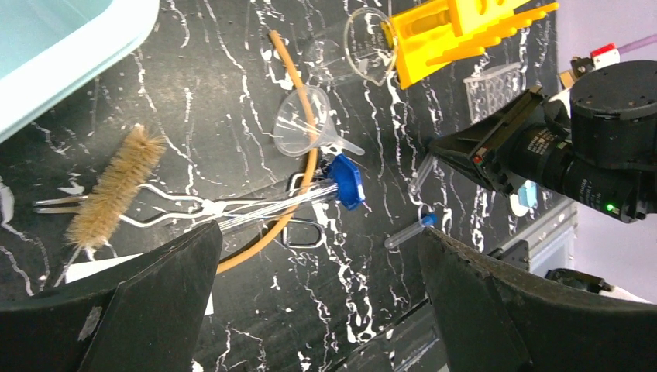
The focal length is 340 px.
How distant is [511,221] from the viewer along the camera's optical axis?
557 millimetres

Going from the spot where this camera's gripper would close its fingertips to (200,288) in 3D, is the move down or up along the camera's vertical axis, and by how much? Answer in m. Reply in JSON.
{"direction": "down", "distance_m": 0.020}

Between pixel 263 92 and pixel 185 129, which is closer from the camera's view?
pixel 185 129

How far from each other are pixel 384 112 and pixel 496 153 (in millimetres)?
125

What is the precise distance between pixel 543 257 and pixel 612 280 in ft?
0.559

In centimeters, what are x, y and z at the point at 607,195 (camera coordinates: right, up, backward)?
(22.5, -0.5, -26.2)

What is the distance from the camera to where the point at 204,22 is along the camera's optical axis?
0.881 ft

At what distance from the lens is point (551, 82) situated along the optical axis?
574mm

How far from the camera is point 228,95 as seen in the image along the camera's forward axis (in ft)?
0.935

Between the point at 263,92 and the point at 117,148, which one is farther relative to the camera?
the point at 263,92

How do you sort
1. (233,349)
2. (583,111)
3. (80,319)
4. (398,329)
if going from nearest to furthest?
(80,319) < (583,111) < (233,349) < (398,329)

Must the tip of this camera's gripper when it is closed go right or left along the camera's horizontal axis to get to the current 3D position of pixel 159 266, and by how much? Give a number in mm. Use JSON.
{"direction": "left", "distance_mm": 44}

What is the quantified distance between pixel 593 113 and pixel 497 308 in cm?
21.7

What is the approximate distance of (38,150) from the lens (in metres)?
0.222

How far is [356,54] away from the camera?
0.350m

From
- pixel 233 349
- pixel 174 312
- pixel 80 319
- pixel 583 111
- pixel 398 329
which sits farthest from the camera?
pixel 398 329

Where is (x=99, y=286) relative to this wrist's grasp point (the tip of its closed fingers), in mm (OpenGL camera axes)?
(-50, -5, 72)

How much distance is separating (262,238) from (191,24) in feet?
0.619

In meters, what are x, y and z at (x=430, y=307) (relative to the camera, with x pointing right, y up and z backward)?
(0.152, -0.166, -0.470)

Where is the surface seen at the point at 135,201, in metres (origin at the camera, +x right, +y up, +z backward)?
(-0.144, -0.009, -0.256)

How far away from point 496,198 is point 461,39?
0.834ft

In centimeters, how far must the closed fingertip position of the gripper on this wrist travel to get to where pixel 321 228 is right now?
20.3

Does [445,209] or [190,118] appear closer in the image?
[190,118]

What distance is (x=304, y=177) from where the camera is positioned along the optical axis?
1.088 ft

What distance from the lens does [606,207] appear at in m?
0.265

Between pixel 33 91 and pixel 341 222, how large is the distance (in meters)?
0.290

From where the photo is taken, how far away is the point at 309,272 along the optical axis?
35.2 cm
